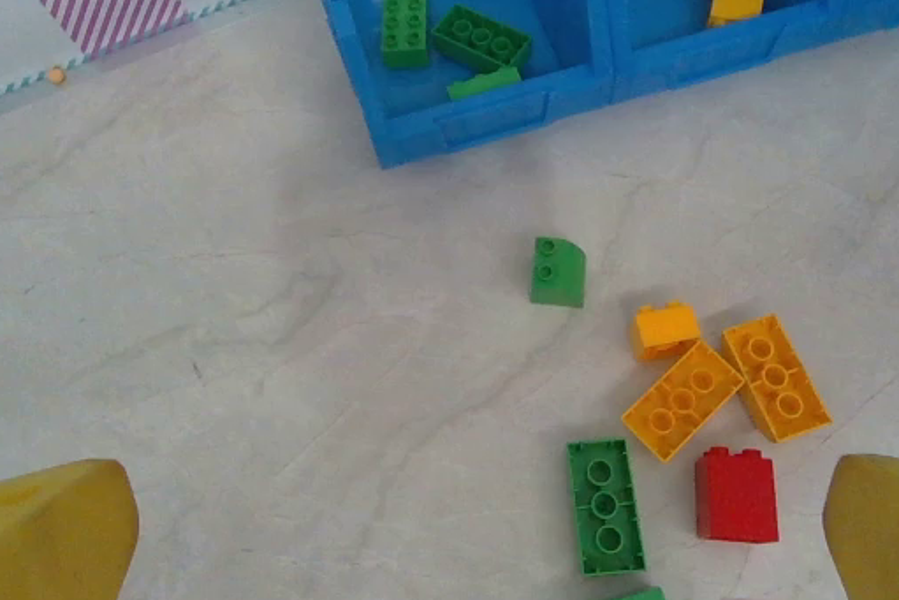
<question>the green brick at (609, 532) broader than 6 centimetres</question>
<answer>No.</answer>
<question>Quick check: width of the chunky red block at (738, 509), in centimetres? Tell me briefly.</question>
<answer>About 3.6 centimetres, judging by the image.</answer>
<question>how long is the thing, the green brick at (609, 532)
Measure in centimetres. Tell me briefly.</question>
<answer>I'd say 6.3 centimetres.</answer>
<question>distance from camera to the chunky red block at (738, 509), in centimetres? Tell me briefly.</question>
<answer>The depth is 33.1 centimetres.</answer>
